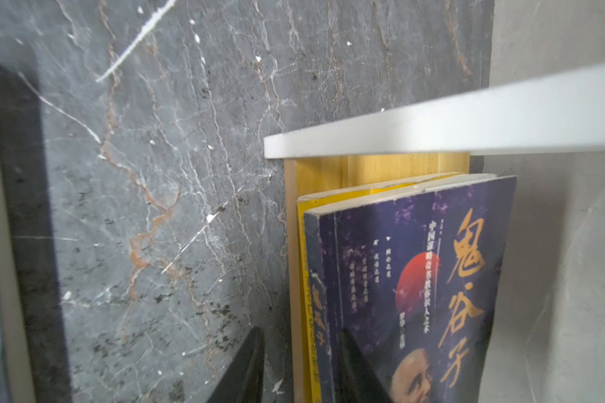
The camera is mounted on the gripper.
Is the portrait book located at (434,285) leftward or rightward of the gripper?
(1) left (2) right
2
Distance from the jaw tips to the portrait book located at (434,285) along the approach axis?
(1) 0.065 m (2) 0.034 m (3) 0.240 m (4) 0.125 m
2
